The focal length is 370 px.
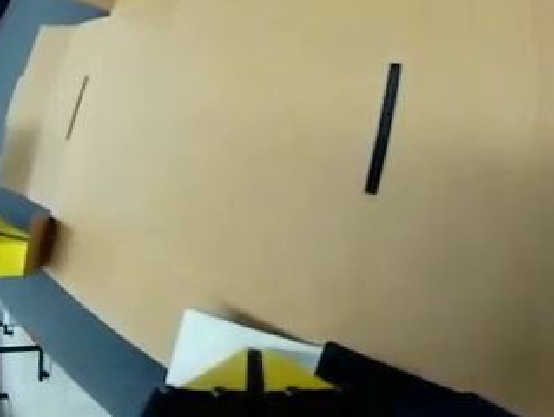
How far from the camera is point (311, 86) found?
12.1cm

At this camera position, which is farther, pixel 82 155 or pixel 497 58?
pixel 82 155

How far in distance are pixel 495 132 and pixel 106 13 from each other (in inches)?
9.86

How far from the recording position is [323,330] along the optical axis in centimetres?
10.4

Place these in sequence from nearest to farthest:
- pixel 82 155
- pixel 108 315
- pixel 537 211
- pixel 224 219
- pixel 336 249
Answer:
pixel 537 211 → pixel 336 249 → pixel 224 219 → pixel 108 315 → pixel 82 155

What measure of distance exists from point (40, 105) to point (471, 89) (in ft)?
0.897

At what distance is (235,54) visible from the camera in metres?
0.141

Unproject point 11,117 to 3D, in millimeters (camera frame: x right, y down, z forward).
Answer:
(-206, -72, 222)

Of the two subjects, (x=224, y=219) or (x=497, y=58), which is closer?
(x=497, y=58)

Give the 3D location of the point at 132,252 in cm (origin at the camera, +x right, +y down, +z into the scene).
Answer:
(-6.3, 2.0, 15.0)

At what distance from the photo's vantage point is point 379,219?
10.2 cm

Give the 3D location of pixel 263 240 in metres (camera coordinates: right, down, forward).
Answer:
(-0.005, 0.011, 0.119)

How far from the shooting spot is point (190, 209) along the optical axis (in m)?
0.138

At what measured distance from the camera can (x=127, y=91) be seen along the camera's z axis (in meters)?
0.175

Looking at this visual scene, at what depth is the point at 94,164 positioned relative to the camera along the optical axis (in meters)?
0.178

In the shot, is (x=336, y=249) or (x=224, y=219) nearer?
(x=336, y=249)

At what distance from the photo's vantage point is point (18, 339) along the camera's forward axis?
170.9 cm

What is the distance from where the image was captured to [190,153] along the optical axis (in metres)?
0.143

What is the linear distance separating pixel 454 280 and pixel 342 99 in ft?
0.215

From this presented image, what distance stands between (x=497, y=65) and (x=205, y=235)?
0.116m

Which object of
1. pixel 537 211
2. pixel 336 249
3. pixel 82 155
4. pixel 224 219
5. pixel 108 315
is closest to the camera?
pixel 537 211

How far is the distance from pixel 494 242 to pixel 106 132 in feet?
0.599

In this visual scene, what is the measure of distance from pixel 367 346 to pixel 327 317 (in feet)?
0.050
